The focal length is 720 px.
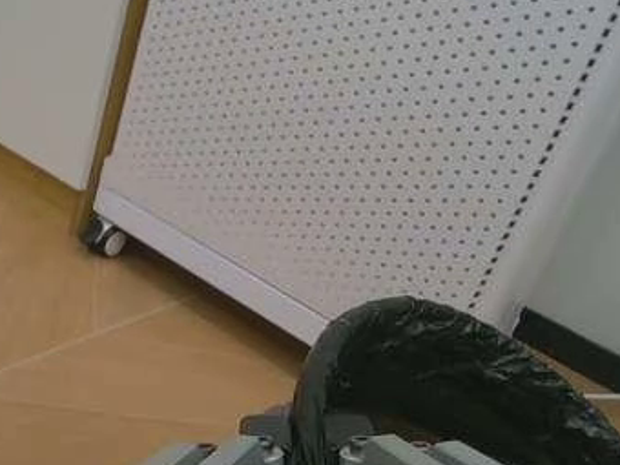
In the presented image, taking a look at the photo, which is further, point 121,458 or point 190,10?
point 190,10

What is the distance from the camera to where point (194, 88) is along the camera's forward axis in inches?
35.27

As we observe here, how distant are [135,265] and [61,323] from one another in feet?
0.663

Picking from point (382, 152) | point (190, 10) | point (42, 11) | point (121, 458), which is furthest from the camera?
point (42, 11)

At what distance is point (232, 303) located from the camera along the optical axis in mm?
1009

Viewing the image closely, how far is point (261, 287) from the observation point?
35.08 inches

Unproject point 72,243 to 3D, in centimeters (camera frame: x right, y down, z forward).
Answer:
(-34.2, 1.6, 101.6)

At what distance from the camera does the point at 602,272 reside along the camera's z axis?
1172mm

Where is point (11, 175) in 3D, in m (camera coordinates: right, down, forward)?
(-0.486, -0.092, 1.149)

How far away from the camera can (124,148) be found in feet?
3.170

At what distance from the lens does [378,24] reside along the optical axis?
768 millimetres

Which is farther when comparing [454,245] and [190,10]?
[190,10]

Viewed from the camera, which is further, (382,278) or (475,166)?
(382,278)

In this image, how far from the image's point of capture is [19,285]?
0.875 metres

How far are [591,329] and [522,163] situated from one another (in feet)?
1.903

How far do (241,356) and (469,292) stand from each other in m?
0.301

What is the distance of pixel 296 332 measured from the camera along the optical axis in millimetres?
873

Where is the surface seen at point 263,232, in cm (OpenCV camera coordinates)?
(-5.8, 0.1, 87.9)

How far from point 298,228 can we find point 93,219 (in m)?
0.332

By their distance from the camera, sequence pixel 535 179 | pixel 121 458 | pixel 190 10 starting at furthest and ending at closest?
pixel 190 10
pixel 535 179
pixel 121 458

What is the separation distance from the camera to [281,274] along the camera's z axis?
87.5 cm

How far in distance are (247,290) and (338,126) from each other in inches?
9.45

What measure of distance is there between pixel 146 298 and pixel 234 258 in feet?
0.465
